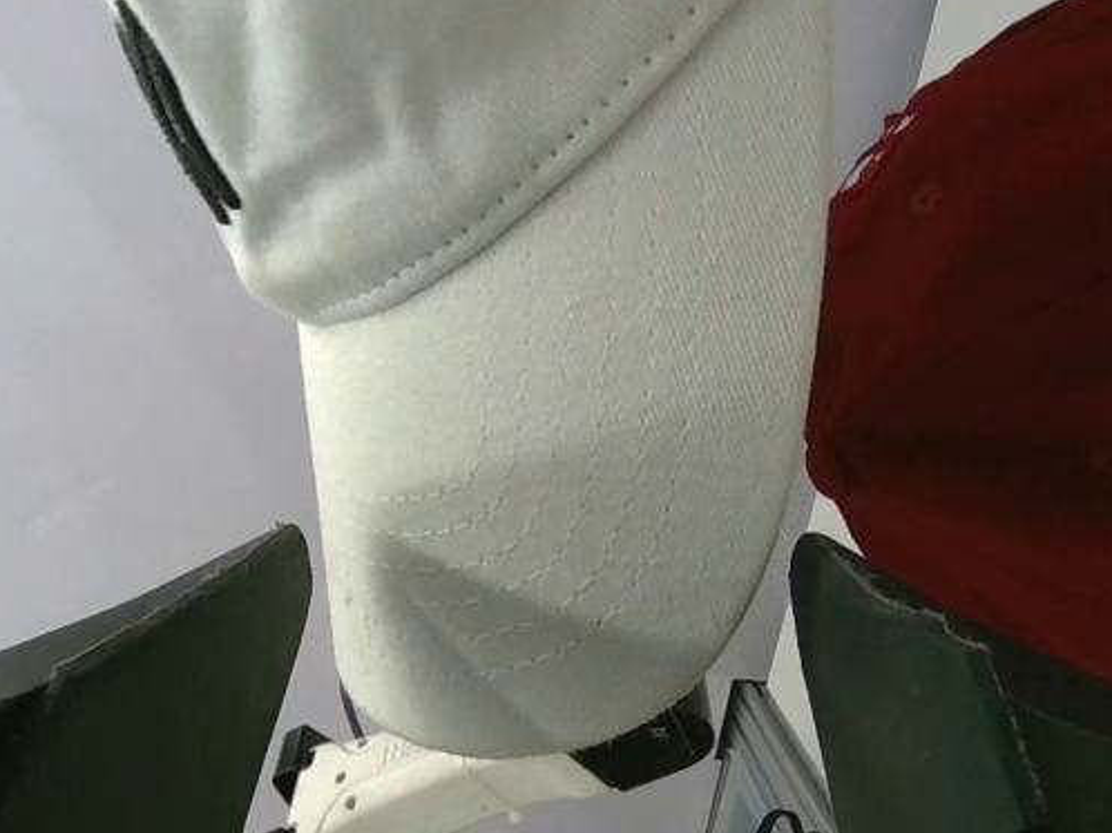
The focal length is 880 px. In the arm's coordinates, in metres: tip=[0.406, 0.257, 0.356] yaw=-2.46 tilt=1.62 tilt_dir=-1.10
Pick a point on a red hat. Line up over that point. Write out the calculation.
Red hat: at (1055, 418)
Spot straight below the gripper: (548, 550)
Offset right in the image ≈ 0.029 m
Offset up in the image ≈ 0.032 m
Image right, in the arm's axes = (cos(yaw), sin(yaw)) = (cos(-2.46), sin(-2.46)) = (-0.777, -0.630)
Image up, in the arm's axes = (-sin(yaw), cos(yaw)) = (0.630, -0.777)
Move = offset right × image right + offset up × image up = 0.029 × (-0.777, -0.630) + 0.032 × (0.630, -0.777) = (-0.002, -0.043) m
New position = tip + move = (0.406, 0.257) + (-0.002, -0.043) = (0.404, 0.214) m
Length of the move = √((-0.002)² + (-0.043)²) = 0.043 m
Lined up already (within 0.02 m)? 0.043 ≥ 0.02, so no
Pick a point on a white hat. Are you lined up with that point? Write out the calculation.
White hat: at (503, 144)
Spot straight below the gripper: (548, 550)
Offset right in the image ≈ 0.064 m (measured in the arm's xy plane; from this camera angle, the point appears left of the landing spot)
Offset up in the image ≈ 0.007 m
Image right, in the arm's axes = (cos(yaw), sin(yaw)) = (cos(-2.46), sin(-2.46)) = (-0.777, -0.630)
Image up, in the arm's axes = (-sin(yaw), cos(yaw)) = (0.630, -0.777)
Move = offset right × image right + offset up × image up = 0.064 × (-0.777, -0.630) + 0.007 × (0.630, -0.777) = (-0.045, -0.046) m
New position = tip + move = (0.406, 0.257) + (-0.045, -0.046) = (0.361, 0.211) m
Length of the move = √((-0.045)² + (-0.046)²) = 0.064 m
Lined up (within 0.02 m)? 0.064 ≥ 0.02, so no
